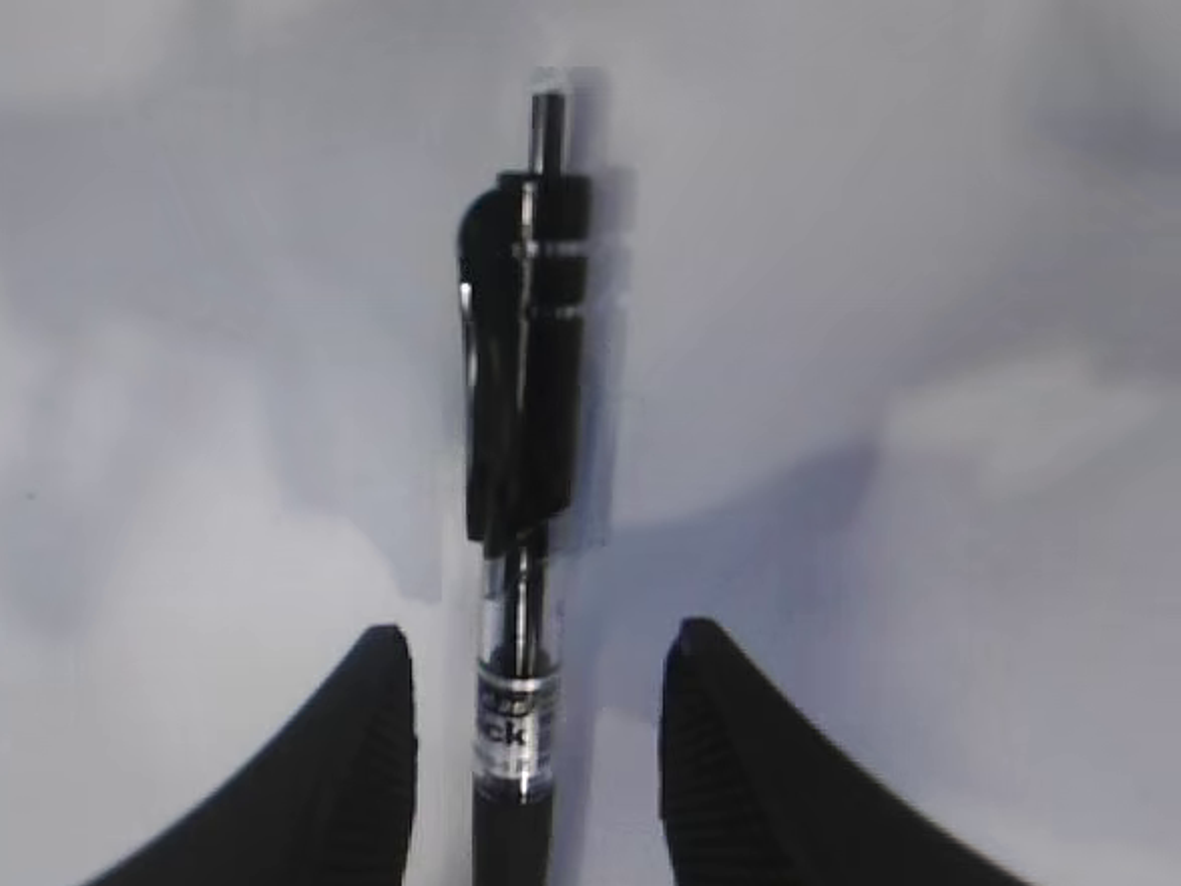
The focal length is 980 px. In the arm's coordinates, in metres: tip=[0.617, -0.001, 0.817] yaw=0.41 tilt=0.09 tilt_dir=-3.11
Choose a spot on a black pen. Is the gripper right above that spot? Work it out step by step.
Black pen: pixel (529, 402)
Where the gripper would land: (539, 601)
Error right in the image: about -0.001 m
Error up in the image: about 0.028 m
Image right, in the arm's axes = (cos(yaw), sin(yaw)) = (cos(0.41), sin(0.41)) = (0.917, 0.399)
Image up, in the arm's axes = (-sin(yaw), cos(yaw)) = (-0.399, 0.917)
Move = error right * image right + error up * image up = -0.001 * (0.917, 0.399) + 0.028 * (-0.399, 0.917) = (-0.012, 0.025) m
Goal = tip + move = (0.617, -0.001) + (-0.012, 0.025) = (0.605, 0.024) m
Length of the move = sqrt((-0.012)^2 + 0.025^2) = 0.028 m
Lined up (within 0.02 m)? 0.028 >= 0.02, so no
